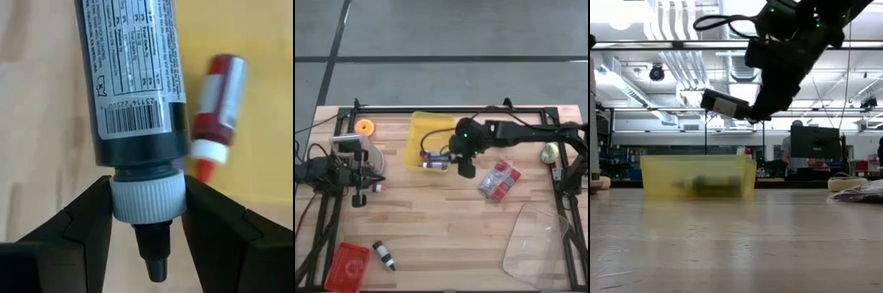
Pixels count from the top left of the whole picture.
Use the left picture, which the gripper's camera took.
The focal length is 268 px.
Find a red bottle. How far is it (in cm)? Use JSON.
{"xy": [217, 114], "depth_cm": 21.7}
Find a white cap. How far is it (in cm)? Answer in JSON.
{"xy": [149, 200], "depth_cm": 8.4}
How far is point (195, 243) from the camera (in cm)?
8.9
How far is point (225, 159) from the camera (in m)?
0.241
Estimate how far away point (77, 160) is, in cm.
24.7
